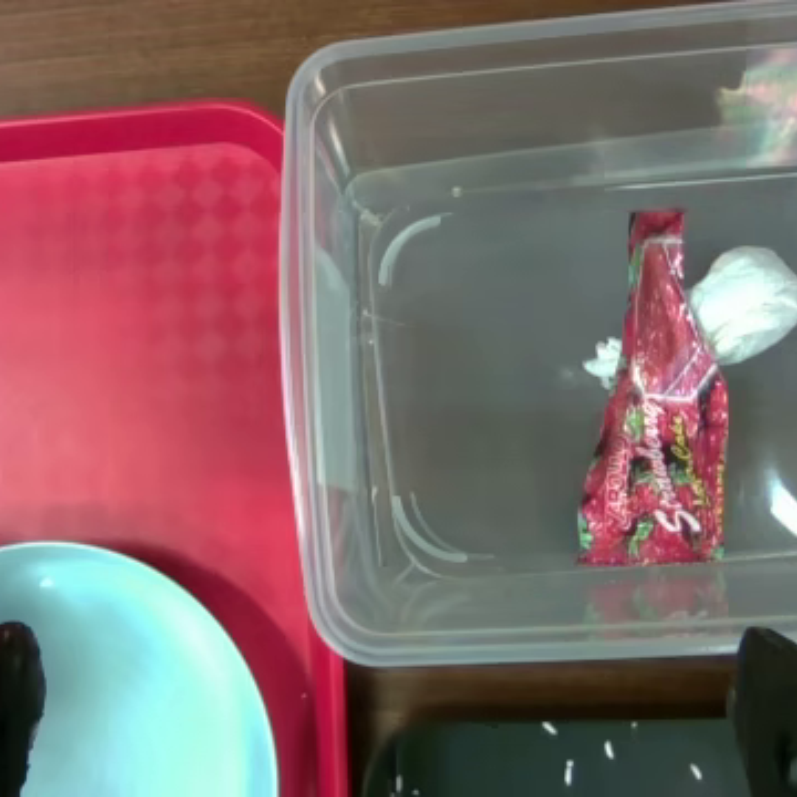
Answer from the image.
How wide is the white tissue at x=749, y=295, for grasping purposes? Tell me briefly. About 41 mm.
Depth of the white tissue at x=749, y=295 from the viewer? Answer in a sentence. I'd estimate 267 mm.
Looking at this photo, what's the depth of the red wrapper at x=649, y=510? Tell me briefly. Maybe 271 mm.
